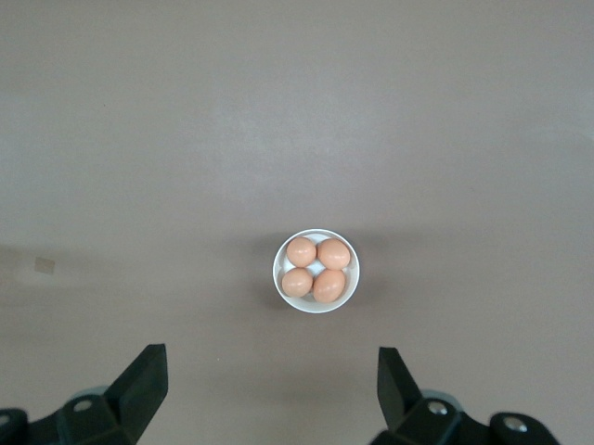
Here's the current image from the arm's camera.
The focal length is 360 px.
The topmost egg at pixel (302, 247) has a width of 1.6 inches.
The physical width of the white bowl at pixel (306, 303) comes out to 4.7 inches.
